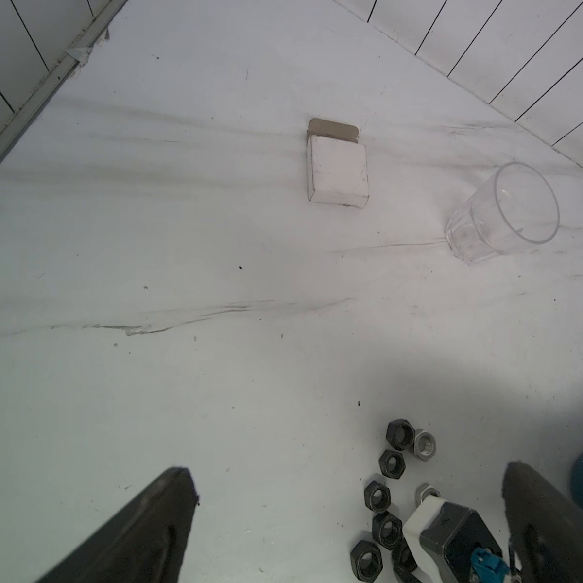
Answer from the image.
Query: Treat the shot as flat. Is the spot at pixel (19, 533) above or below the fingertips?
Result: below
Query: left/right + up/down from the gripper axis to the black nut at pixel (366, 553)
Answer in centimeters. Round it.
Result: right: 3cm; down: 22cm
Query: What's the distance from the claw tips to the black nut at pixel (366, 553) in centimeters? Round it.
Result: about 24cm
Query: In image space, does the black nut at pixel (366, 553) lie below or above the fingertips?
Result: below
